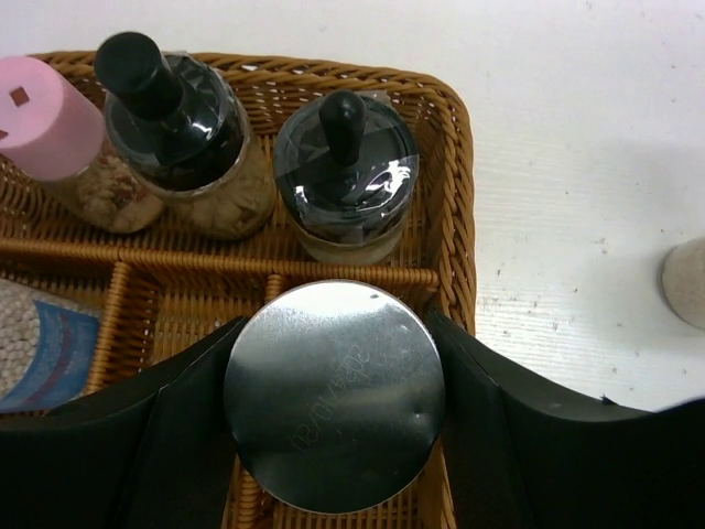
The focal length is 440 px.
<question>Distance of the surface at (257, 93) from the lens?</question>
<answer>26.9cm</answer>
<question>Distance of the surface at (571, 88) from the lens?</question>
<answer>33.1cm</answer>
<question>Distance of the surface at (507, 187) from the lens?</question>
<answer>30.8cm</answer>
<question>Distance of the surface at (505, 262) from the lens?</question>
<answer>29.4cm</answer>
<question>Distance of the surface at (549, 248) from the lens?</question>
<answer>29.7cm</answer>
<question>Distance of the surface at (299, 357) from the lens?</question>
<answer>10.8cm</answer>
